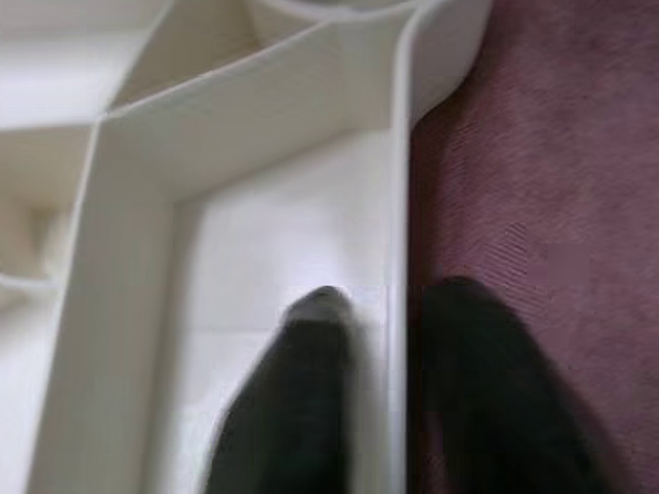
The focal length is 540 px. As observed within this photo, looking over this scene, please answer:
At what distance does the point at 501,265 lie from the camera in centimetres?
10.8

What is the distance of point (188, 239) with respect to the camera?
130 millimetres

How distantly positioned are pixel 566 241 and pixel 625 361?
26 millimetres

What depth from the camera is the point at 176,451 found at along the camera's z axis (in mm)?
111

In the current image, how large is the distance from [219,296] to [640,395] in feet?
0.29

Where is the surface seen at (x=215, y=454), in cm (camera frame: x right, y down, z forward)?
(-1.4, 2.5, 6.4)

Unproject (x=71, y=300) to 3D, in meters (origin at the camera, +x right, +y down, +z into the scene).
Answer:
(-0.051, 0.011, 0.106)

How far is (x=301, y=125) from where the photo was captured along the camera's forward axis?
122 mm

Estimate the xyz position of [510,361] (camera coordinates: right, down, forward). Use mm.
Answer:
(24, 15, 68)

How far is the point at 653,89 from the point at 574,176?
3.1 cm

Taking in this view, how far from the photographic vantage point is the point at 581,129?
11.9cm

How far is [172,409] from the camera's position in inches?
4.51

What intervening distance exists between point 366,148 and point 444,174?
1.9 centimetres

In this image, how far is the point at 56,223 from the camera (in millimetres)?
133

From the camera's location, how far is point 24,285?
12.4 cm

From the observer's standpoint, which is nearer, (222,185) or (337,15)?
(337,15)

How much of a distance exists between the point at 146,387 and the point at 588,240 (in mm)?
98

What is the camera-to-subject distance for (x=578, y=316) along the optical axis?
0.330 ft

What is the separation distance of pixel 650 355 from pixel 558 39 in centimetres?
7.8
